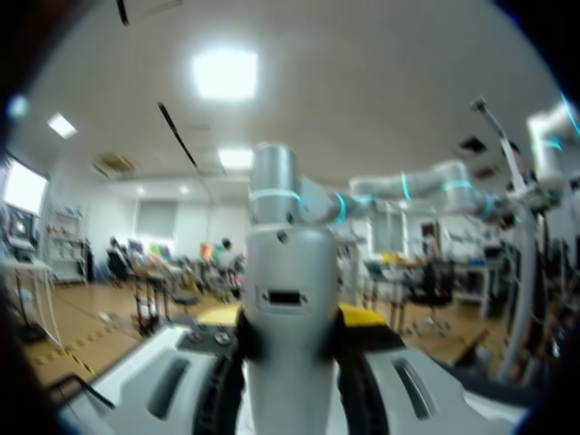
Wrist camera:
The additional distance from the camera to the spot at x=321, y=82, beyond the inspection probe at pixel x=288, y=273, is 148 cm.
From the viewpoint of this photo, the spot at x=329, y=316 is 8 cm away.
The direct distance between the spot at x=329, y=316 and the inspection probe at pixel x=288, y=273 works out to 3 cm.
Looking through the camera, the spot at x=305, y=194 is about 40 cm away.
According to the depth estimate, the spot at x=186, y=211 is 441 cm from the camera.
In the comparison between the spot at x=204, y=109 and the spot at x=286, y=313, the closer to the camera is the spot at x=286, y=313.
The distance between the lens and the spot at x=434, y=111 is 162 cm.
